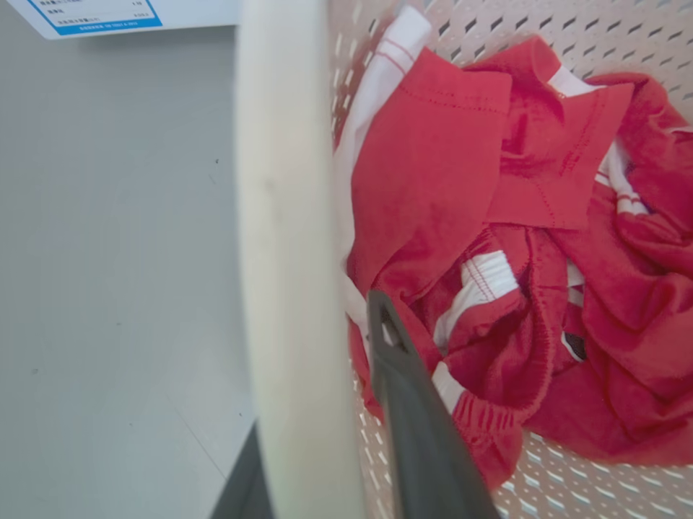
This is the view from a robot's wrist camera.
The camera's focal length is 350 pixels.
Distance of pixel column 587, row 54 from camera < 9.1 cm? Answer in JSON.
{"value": false}
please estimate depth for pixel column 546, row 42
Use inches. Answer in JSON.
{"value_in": 6.1}
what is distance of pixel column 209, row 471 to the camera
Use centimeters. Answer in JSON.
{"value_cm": 16.9}
